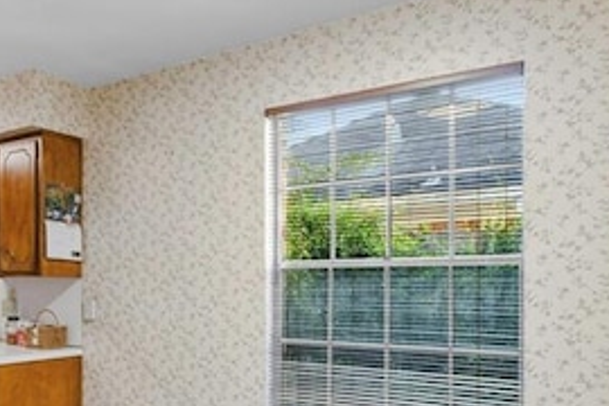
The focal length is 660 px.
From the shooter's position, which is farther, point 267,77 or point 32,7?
point 267,77

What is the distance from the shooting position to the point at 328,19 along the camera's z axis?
3.23 meters

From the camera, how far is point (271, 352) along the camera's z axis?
327cm

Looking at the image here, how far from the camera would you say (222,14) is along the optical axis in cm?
310

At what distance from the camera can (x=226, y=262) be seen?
3.40m

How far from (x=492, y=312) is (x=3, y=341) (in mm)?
3094

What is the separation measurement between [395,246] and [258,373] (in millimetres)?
922

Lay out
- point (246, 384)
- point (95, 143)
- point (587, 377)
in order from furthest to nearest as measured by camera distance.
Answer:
1. point (95, 143)
2. point (246, 384)
3. point (587, 377)

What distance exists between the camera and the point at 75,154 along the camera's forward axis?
13.1 feet

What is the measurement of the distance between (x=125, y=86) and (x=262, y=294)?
1.56 metres

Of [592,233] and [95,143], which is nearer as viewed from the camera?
[592,233]

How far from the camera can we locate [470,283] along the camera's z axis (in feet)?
9.44

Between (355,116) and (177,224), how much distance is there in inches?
43.9

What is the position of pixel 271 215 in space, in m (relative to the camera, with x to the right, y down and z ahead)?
(-0.18, 0.07, 3.35)

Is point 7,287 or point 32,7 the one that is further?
point 7,287

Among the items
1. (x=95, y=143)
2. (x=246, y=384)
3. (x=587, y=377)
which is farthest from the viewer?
(x=95, y=143)

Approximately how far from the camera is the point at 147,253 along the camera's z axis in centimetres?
368

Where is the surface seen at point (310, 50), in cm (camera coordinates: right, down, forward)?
(0, -71, 330)

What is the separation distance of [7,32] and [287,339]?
2.03 metres

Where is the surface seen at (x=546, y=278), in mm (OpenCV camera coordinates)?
(896, 302, 2680)

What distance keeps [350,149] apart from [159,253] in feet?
4.01

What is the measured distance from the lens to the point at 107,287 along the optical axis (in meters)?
3.82

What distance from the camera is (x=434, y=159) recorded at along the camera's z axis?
9.87 ft
